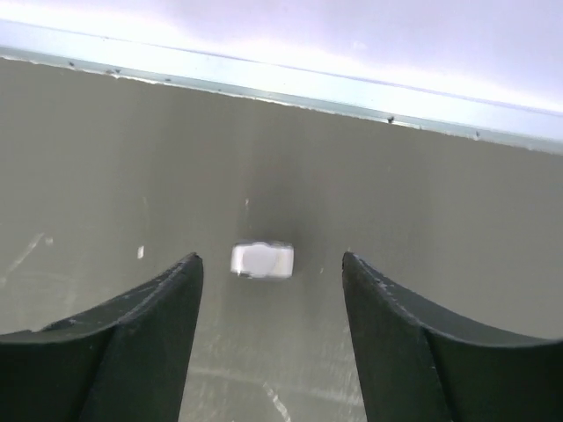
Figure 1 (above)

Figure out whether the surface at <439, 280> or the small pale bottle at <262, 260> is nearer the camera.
the small pale bottle at <262, 260>
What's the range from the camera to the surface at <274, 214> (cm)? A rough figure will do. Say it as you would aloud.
twenty-three centimetres
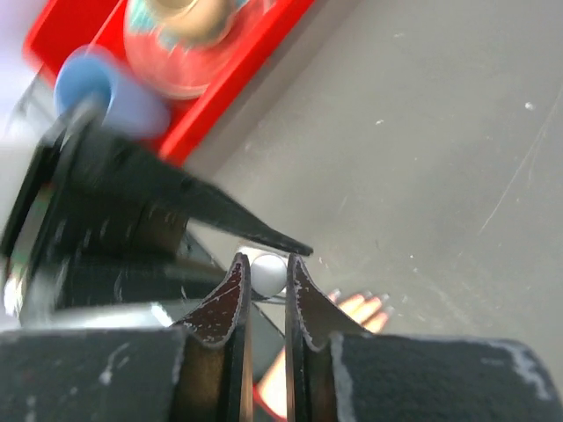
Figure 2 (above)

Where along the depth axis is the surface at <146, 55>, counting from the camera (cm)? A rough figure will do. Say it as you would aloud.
forty-nine centimetres
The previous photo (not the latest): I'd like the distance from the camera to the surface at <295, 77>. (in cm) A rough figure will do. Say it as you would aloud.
twenty-four centimetres
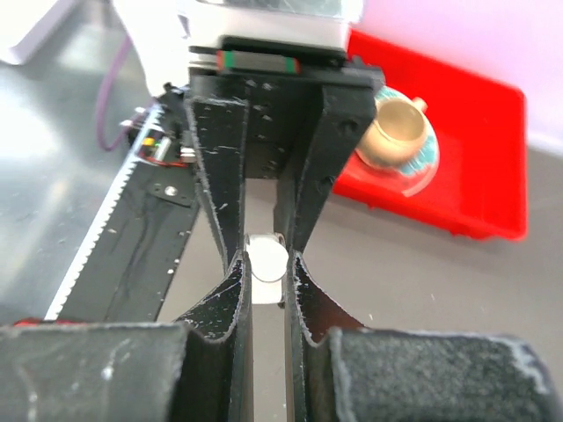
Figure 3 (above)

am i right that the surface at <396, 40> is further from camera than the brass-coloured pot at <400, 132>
yes
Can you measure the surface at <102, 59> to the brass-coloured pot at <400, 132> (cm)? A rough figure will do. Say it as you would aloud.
fifty centimetres
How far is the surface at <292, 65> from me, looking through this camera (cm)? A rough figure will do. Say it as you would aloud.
thirteen centimetres
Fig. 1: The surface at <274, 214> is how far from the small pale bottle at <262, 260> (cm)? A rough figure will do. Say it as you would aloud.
five centimetres
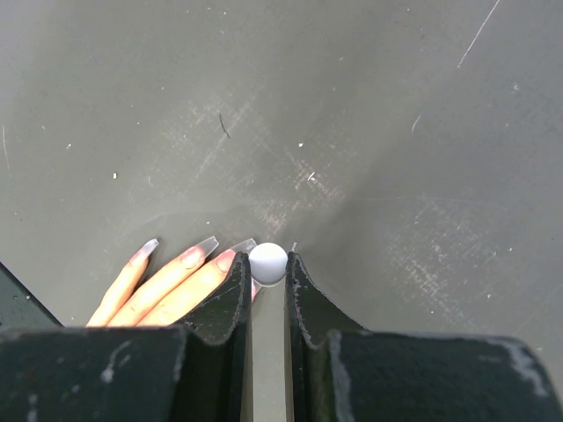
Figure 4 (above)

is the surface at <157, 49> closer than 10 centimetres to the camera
no
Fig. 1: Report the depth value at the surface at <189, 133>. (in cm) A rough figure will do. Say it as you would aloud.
twenty-three centimetres
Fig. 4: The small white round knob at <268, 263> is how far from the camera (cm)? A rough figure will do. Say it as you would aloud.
thirteen centimetres
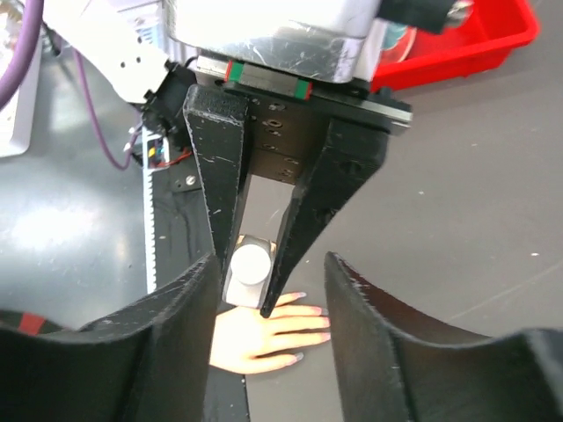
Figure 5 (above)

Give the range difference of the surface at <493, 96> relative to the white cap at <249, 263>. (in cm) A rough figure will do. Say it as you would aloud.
thirty-seven centimetres
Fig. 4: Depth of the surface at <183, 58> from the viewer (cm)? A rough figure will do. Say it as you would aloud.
eighteen centimetres
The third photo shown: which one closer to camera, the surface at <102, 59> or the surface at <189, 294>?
the surface at <189, 294>
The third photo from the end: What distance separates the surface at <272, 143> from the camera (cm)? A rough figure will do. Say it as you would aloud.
seventeen centimetres
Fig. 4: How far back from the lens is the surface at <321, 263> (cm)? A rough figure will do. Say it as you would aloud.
eighteen centimetres
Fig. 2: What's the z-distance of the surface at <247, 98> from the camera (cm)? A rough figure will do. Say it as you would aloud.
forty-seven centimetres
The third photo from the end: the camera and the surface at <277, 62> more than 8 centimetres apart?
yes
